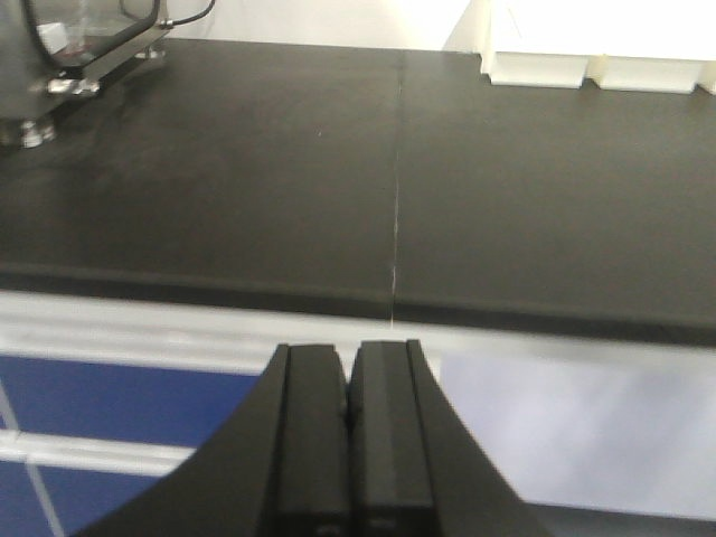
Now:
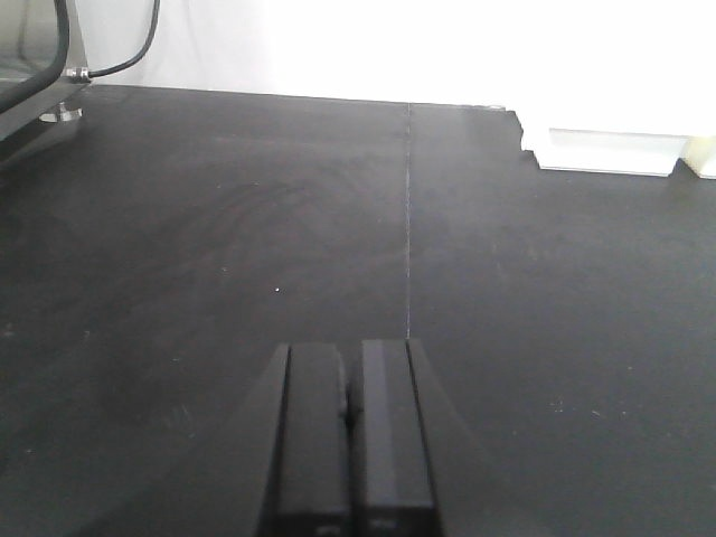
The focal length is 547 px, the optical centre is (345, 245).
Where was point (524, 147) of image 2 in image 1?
[482, 71]
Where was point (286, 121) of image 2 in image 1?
[313, 59]
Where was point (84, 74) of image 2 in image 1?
[169, 22]
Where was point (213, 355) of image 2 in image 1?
[287, 157]
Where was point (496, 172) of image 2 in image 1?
[461, 86]
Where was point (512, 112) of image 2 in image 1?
[478, 54]
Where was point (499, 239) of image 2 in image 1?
[458, 116]
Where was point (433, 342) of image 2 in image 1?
[412, 154]
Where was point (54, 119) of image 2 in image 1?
[145, 56]
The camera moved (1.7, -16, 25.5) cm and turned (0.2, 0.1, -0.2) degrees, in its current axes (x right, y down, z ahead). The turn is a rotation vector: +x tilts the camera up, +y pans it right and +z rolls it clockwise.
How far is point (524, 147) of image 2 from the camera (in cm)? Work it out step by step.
In image 1: (482, 71)
Lens distortion: small
With the camera's turn undone = (482, 71) rotated by (-0.2, -0.1, 0.2) degrees = (481, 74)
Shift in y = 74 - 147 = -73 px
Pixels from centre = 74 - 245 = -171 px
Depth = (focal length * move down - pixels from centre * move ahead) / shift = (547 * (-16) - (-171) * 25.5) / (-73) = (-8752 - (-4360.5)) / (-73) = -4391.5 / (-73) = 60.2 cm
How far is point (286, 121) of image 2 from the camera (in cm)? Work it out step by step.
In image 1: (313, 59)
Lens distortion: small
With the camera's turn undone = (313, 59) rotated by (-0.2, -0.1, 0.2) degrees = (313, 61)
Shift in y = 61 - 121 = -60 px
Pixels from centre = 61 - 245 = -184 px
Depth = (focal length * move down - pixels from centre * move ahead) / shift = (547 * (-16) - (-184) * 25.5) / (-60) = (-8752 - (-4692)) / (-60) = -4060 / (-60) = 67.7 cm
